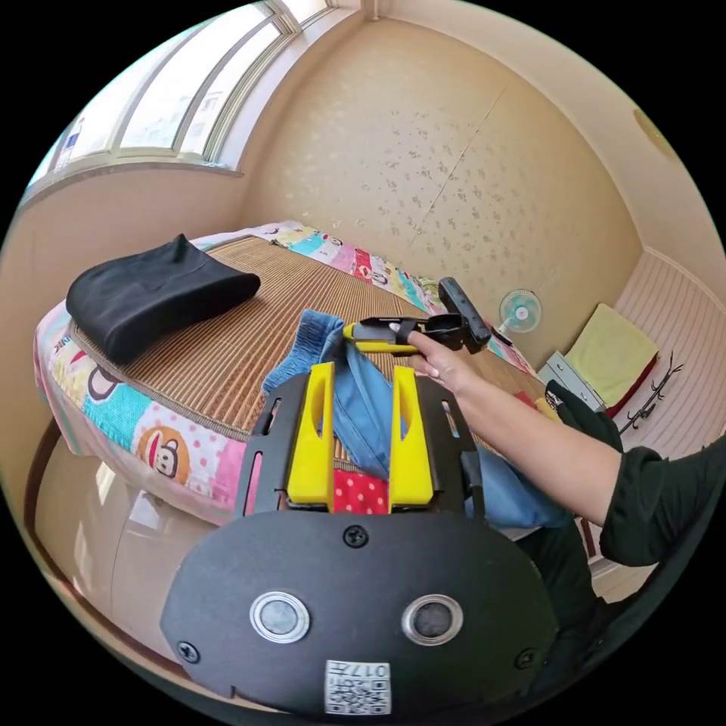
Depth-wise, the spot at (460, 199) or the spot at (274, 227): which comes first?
spot at (274, 227)
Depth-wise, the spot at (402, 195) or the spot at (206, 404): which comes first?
spot at (206, 404)
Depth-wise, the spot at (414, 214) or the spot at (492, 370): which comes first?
spot at (492, 370)
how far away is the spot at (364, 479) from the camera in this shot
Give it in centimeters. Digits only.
29.3
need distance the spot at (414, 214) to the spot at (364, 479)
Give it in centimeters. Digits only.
186.9
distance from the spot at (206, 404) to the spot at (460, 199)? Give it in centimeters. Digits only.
206.7
